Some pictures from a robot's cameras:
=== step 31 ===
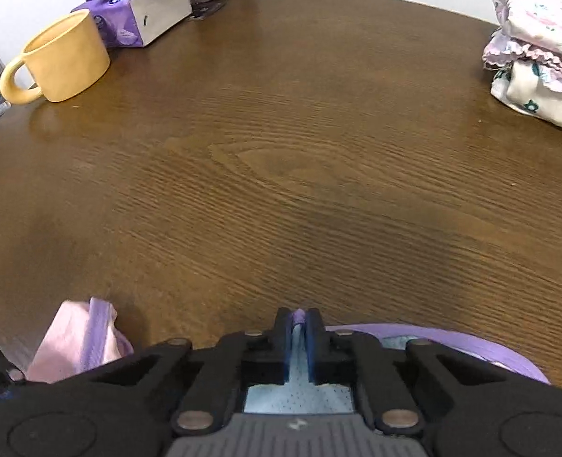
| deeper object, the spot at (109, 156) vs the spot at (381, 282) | the spot at (109, 156) |
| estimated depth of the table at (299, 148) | 244 mm |
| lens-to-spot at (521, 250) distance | 181 mm |
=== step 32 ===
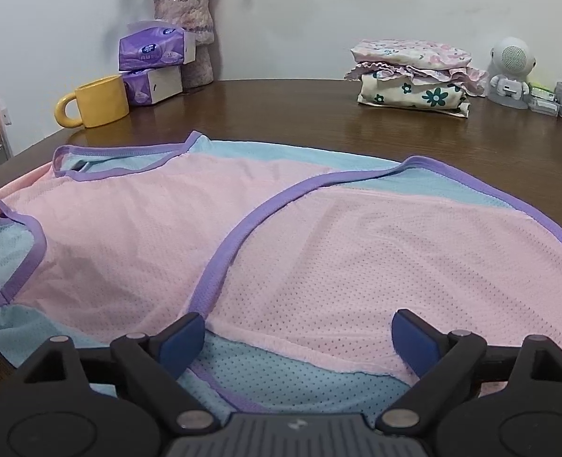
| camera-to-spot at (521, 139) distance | 370 mm |
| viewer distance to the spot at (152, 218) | 259 mm |
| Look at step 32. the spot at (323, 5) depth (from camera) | 623 mm |
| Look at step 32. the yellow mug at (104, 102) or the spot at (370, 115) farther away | the yellow mug at (104, 102) |
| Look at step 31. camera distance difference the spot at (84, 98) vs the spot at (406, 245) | 137 mm |
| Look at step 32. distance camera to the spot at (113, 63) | 896 mm |
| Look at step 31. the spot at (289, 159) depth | 239 mm |
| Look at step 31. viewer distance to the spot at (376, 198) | 214 mm |
